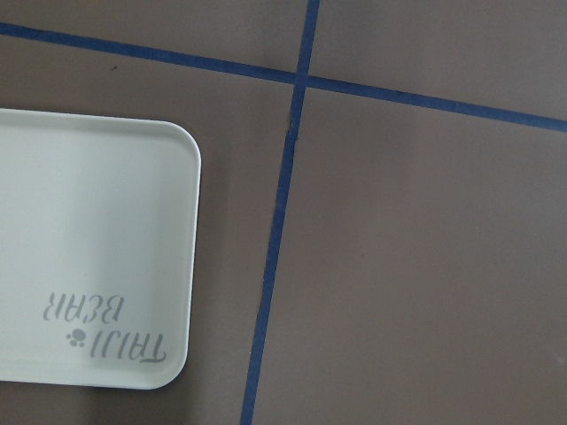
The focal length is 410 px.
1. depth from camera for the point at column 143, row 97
about 35.4 centimetres
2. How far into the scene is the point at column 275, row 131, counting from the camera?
about 36.0 centimetres
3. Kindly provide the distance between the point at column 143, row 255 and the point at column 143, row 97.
about 13.6 centimetres
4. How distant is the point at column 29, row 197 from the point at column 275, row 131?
about 21.7 centimetres
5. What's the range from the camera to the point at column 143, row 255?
about 35.3 centimetres
